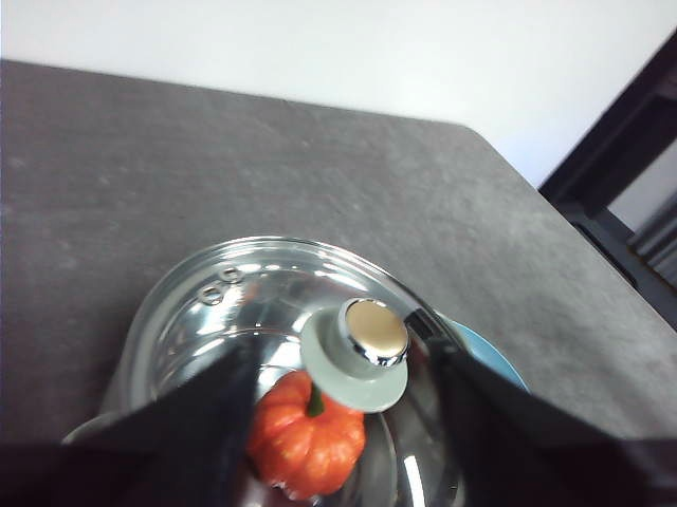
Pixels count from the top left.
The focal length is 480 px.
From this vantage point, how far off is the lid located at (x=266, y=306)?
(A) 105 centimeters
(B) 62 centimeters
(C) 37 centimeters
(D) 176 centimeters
(C) 37 centimeters
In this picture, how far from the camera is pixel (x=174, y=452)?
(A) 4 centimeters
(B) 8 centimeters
(B) 8 centimeters
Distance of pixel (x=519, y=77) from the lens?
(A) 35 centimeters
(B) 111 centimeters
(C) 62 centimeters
(B) 111 centimeters
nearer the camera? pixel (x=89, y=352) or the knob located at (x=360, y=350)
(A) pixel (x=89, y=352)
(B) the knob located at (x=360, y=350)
(B) the knob located at (x=360, y=350)
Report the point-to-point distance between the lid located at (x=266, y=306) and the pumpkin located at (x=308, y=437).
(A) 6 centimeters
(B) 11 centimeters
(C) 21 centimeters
(B) 11 centimeters
